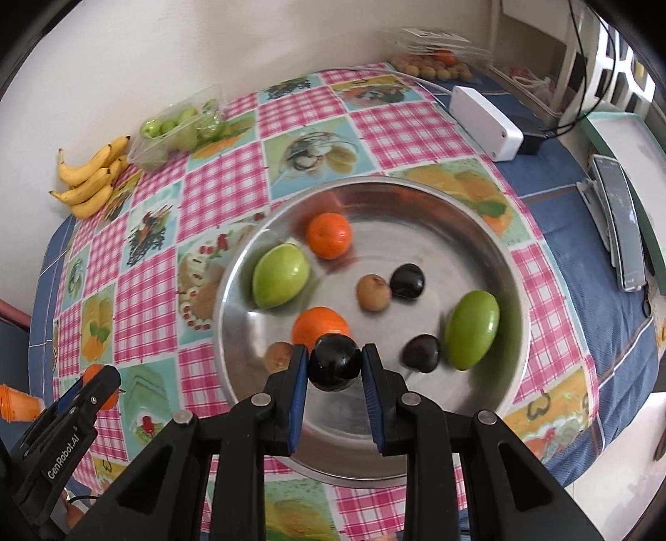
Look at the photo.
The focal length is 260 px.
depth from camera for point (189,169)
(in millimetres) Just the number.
305
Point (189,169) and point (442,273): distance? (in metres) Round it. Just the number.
0.36
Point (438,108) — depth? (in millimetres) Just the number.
271
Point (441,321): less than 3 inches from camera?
No
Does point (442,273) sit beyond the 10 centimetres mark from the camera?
Yes
